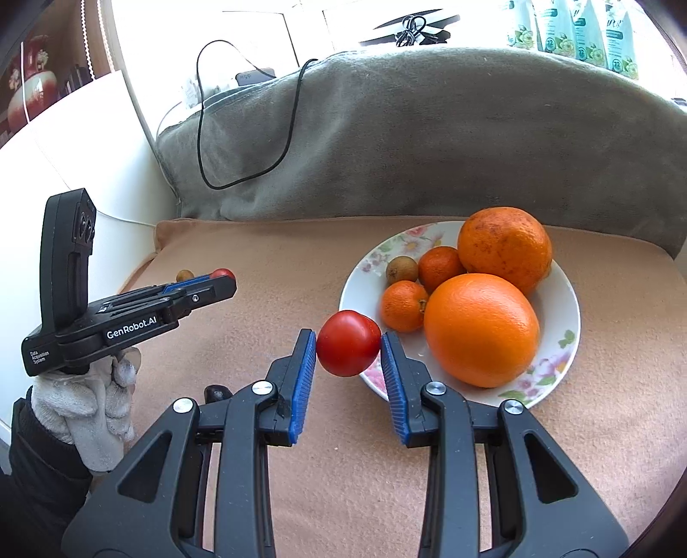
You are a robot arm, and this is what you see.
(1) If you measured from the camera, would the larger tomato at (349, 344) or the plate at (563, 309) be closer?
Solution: larger tomato
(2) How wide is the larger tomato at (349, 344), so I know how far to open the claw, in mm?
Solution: 30
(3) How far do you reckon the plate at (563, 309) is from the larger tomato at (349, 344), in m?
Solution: 0.155
